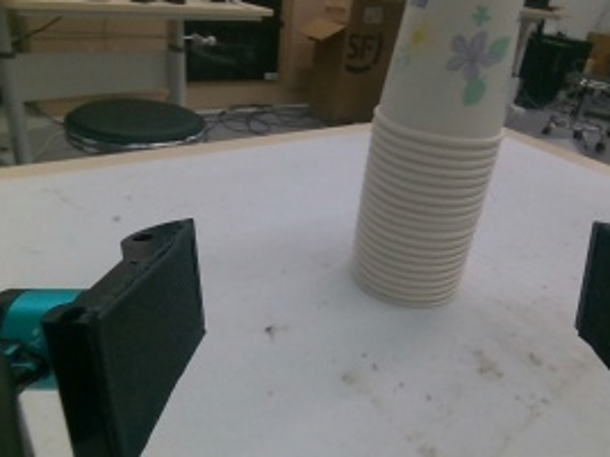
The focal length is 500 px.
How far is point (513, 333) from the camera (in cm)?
29.1
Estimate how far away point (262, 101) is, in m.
2.90
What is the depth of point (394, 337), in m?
0.27
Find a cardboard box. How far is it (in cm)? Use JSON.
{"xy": [353, 44], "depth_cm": 254.9}
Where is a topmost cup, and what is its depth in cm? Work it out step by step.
Position in the image: (444, 98)
Edge pixels: (398, 40), (511, 56)
Apparent size = sqrt((511 - 398)**2 + (56 - 40)**2) = 114 px
True size ~ 5.6 cm
Distance = focal length * true size / apparent size = 500 * 5.6 / 114 = 24.6 cm
